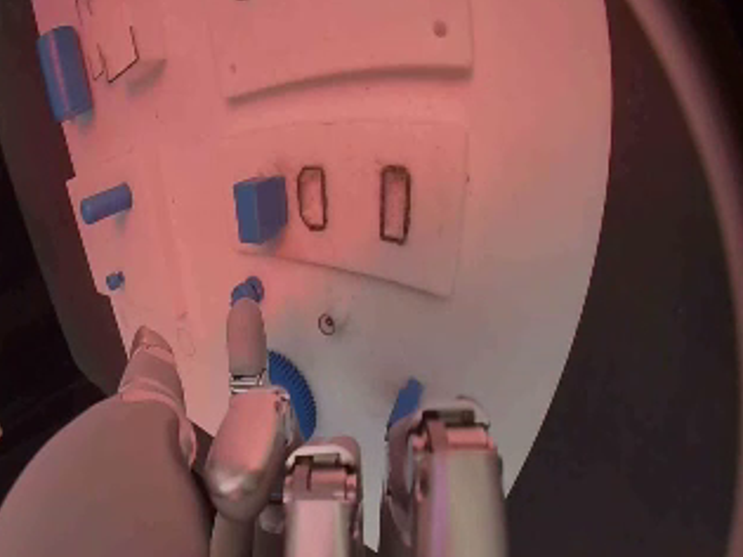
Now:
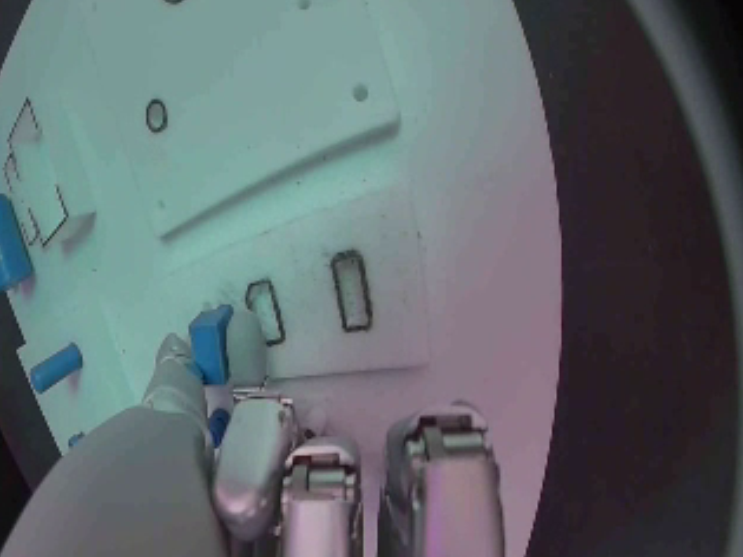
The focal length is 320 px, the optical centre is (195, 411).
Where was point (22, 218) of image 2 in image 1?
[89, 52]
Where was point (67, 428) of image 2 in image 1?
[106, 265]
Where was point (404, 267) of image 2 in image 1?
[448, 202]
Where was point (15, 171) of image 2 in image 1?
[87, 5]
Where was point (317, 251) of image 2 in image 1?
[371, 156]
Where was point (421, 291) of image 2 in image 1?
[458, 229]
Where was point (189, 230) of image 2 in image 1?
[256, 100]
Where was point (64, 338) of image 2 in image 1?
[117, 177]
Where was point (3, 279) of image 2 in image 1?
[62, 110]
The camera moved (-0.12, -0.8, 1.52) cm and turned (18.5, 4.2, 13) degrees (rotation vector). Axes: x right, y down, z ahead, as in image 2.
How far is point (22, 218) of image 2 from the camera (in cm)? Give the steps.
In image 1: (89, 52)
Lens distortion: too large to triangulate
Depth ≈ 20.2 cm
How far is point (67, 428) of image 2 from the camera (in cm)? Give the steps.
In image 1: (106, 265)
Lens distortion: too large to triangulate
Depth ≈ 28.4 cm
